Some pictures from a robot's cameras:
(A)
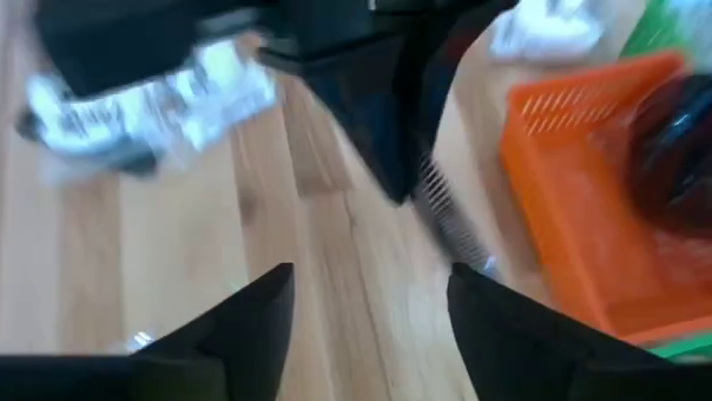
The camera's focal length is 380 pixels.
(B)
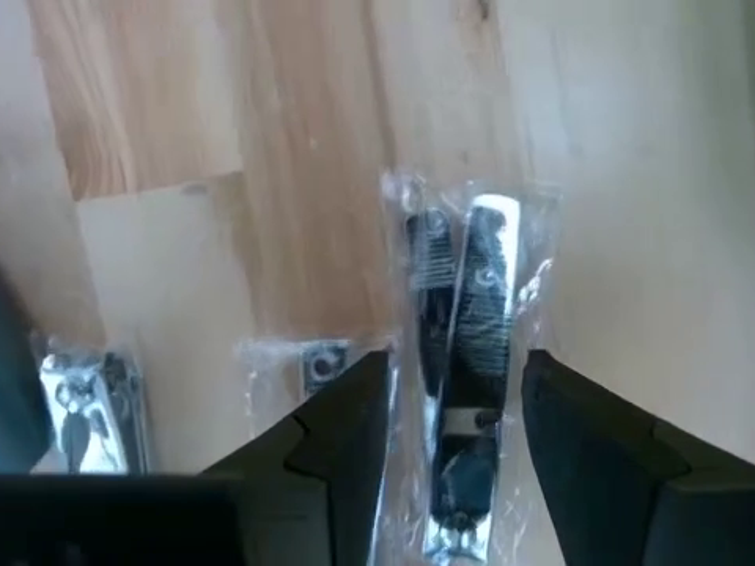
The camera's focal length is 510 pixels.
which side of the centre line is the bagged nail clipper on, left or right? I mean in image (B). left
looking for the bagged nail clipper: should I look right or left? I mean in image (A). left
